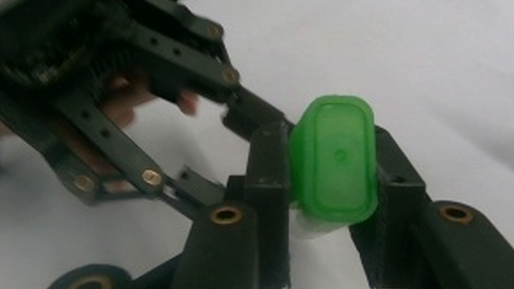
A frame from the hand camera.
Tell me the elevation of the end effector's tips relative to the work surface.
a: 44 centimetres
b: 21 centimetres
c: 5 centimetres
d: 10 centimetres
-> d
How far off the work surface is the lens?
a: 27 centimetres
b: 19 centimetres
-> b
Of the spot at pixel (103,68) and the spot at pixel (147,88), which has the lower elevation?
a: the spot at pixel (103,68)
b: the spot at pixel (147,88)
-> b
